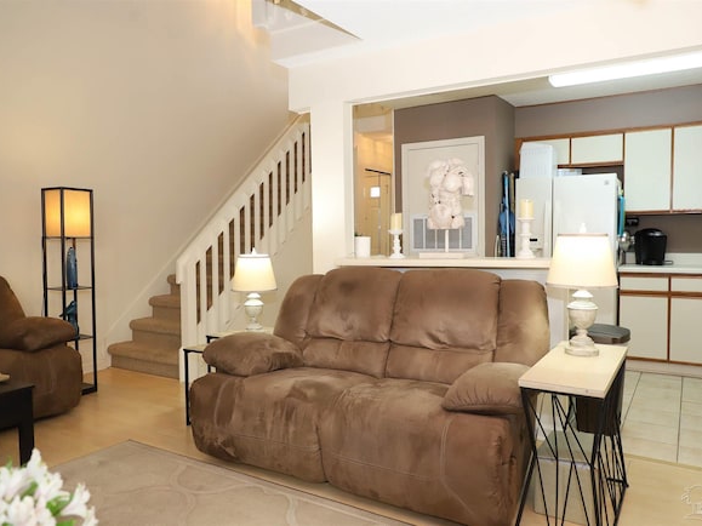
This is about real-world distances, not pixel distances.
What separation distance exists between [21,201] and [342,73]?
9.32ft

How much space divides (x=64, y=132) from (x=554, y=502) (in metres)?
4.72

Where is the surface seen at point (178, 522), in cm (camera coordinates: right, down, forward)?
(-73, 110, 232)

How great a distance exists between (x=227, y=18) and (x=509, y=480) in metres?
5.96

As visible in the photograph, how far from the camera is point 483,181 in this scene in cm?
559

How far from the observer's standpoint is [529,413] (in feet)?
7.16

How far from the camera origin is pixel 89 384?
4.42 metres

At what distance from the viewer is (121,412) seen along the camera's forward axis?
3.82 meters

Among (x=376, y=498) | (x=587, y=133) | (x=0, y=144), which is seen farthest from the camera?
(x=587, y=133)

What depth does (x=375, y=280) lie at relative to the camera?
3295 mm

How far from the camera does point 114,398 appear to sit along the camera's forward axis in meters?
4.16

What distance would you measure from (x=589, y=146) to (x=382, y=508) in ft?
14.7

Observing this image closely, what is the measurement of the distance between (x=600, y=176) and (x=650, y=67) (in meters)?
1.13

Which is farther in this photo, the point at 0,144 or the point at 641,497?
the point at 0,144

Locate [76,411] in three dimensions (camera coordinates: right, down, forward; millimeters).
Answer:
(-1923, 1043, 3854)

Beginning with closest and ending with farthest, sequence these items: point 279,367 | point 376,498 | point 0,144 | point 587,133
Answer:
1. point 376,498
2. point 279,367
3. point 0,144
4. point 587,133

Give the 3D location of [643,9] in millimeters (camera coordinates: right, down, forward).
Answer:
(1552, -1349, 2858)

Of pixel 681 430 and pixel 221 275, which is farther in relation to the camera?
pixel 221 275

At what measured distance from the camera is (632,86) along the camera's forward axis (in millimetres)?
5102

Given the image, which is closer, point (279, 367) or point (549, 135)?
point (279, 367)

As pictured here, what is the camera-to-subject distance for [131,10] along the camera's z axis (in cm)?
527

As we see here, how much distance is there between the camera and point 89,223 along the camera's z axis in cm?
450

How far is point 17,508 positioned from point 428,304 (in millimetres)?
2321
